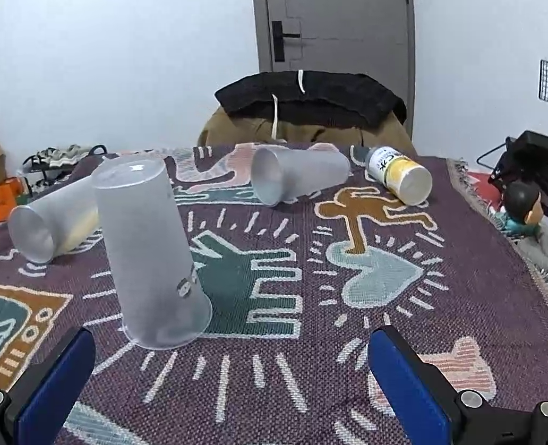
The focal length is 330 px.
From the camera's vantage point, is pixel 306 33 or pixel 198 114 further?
pixel 198 114

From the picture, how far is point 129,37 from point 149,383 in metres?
1.967

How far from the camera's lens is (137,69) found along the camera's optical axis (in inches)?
65.93

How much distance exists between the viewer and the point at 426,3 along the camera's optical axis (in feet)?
4.184

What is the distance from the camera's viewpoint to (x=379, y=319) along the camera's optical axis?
0.928ft

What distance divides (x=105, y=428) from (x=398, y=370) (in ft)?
0.699

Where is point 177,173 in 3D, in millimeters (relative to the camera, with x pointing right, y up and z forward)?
(-185, 95, 608)

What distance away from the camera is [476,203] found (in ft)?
1.572

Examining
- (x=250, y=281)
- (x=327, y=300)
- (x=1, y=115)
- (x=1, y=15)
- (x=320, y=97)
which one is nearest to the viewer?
(x=327, y=300)

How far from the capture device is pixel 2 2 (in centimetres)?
130.9

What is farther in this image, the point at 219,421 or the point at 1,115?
the point at 1,115

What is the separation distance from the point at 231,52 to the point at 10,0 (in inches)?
67.63

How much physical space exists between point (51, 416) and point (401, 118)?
0.868 meters

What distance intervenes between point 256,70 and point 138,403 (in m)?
1.789

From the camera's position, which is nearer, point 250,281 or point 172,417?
point 172,417

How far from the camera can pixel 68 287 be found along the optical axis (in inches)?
12.63

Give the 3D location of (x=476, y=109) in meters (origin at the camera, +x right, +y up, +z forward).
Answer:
(0.815, 0.444, 1.061)

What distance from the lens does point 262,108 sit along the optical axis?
82.2 cm

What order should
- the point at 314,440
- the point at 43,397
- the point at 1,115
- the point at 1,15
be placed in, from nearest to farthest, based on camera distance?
the point at 43,397
the point at 314,440
the point at 1,15
the point at 1,115

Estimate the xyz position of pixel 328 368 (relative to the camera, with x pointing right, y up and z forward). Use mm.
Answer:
(46, -114, 238)

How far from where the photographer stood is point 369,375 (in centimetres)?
22.9

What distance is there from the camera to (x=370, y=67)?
1651mm

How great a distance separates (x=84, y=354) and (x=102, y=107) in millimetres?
2132
